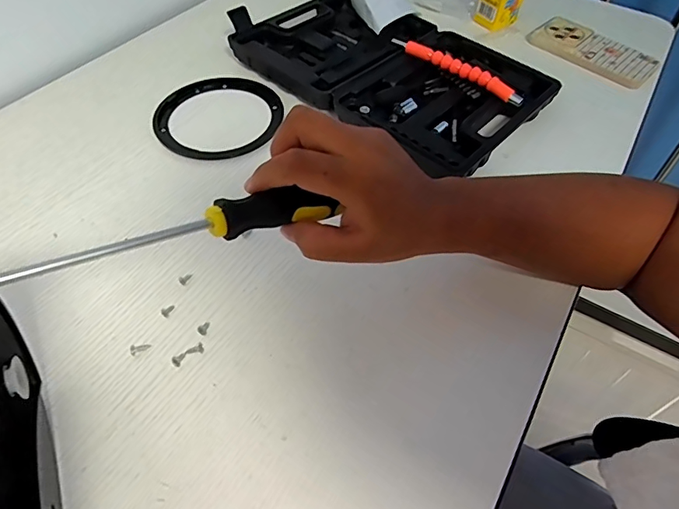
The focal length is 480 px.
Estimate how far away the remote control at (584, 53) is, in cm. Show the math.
Edges: (538, 26), (650, 77)
Real size parallel to the image plane ~ 15.9 cm
Size in pixels = sqrt((650 - 538)**2 + (77 - 26)**2) = 123 px
Distance from the camera = focal length * real size / size in pixels = 480 * 15.9 / 123 = 62.0 cm
